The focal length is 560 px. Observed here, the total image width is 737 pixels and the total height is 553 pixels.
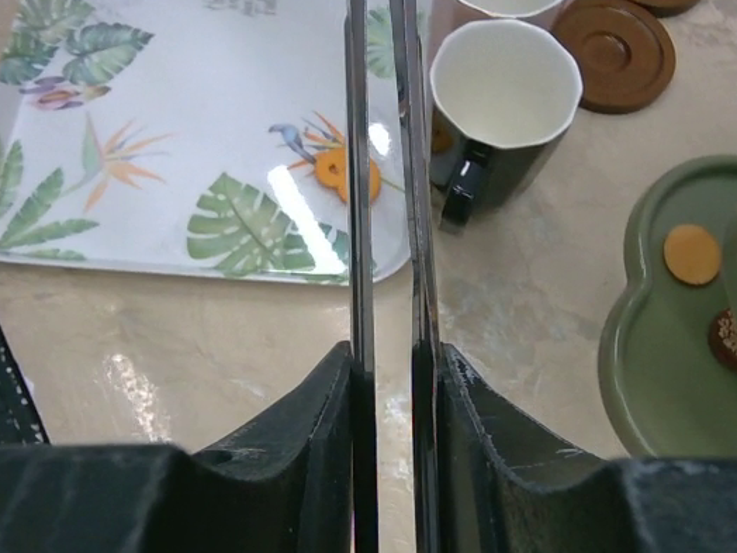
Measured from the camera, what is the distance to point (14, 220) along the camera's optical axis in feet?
1.272

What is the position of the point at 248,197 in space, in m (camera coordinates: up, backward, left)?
(0.054, -0.391, 0.083)

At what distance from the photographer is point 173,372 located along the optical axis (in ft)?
1.172

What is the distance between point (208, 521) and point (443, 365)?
0.087 meters

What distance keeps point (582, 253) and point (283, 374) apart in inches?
8.73

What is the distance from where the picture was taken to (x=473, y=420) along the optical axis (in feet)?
0.295

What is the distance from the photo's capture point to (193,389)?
1.161 feet

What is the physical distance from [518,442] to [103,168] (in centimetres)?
39.4

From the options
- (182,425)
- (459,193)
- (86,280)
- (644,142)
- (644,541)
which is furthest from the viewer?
(644,142)

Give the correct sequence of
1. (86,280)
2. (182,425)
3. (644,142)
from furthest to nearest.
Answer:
1. (644,142)
2. (86,280)
3. (182,425)

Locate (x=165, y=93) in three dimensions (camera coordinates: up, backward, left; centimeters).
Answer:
(13.4, -41.8, 14.9)

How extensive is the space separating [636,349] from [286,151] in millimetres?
276

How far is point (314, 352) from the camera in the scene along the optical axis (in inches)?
14.22

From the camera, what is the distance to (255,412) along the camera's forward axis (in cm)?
34.9

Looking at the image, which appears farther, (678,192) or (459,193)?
(678,192)

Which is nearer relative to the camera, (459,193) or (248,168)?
(459,193)

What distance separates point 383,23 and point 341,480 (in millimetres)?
414

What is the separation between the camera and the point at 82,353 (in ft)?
1.186

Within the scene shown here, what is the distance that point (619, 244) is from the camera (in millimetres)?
385

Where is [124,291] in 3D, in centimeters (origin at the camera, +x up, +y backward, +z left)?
(-1.0, -37.5, 16.1)

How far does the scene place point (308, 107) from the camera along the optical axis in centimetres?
41.4

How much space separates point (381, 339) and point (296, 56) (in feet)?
0.747

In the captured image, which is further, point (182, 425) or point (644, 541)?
point (182, 425)
